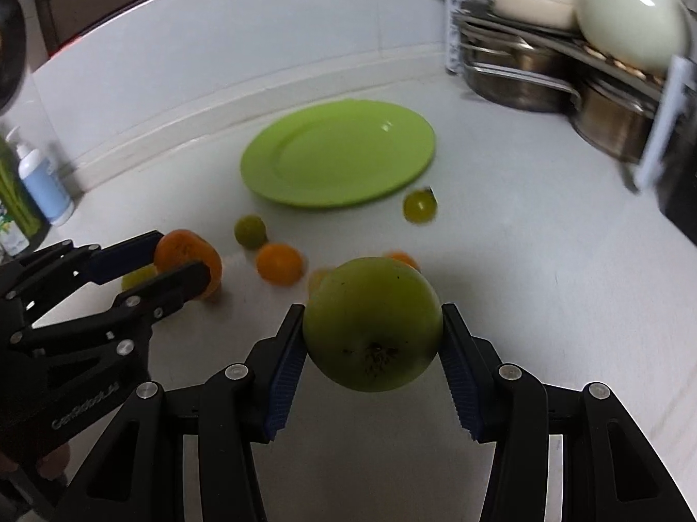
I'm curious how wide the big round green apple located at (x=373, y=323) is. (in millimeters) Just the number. 46
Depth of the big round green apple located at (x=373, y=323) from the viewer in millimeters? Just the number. 92
